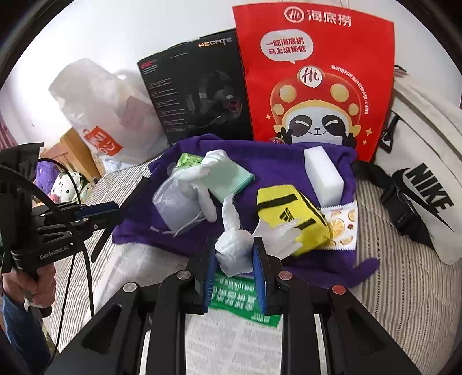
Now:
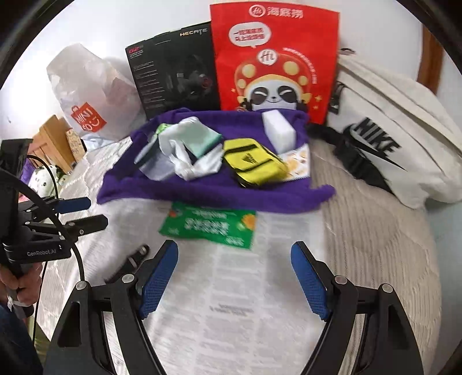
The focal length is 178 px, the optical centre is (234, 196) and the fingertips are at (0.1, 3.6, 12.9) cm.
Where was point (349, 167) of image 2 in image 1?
[396, 221]
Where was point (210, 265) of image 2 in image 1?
[231, 339]
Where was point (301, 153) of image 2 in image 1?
[349, 214]
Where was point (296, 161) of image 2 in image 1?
[342, 224]
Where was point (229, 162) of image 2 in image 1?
[263, 219]
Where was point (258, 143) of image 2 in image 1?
[298, 192]
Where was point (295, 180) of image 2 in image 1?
[339, 251]
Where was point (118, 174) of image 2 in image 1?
[135, 216]
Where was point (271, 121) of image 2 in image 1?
[315, 164]
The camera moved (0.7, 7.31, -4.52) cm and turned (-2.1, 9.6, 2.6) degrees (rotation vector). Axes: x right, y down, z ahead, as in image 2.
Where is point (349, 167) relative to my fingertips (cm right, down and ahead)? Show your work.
In image 1: (396, 221)
Lens distortion: too large to triangulate
Depth ≈ 27.1 cm
Right of the camera ≈ 20.7 cm
Down from the camera ≈ -5.2 cm
From the fingertips = (right, down, depth) - fingertips = (20.7, -5.2, 27.1) - (0.1, 3.6, 12.9) = (20.6, -8.8, 14.2) cm
Between the fingers? no
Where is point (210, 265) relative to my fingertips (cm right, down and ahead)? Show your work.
In image 1: (231, 339)
Lens distortion: too large to triangulate
Depth ≈ 20.1 cm
Right of the camera ≈ -2.9 cm
Down from the camera ≈ 8.4 cm
From the fingertips = (right, down, depth) - fingertips = (-2.9, 8.4, 20.1) - (0.1, 3.6, 12.9) = (-3.0, 4.8, 7.2) cm
Between the fingers? no
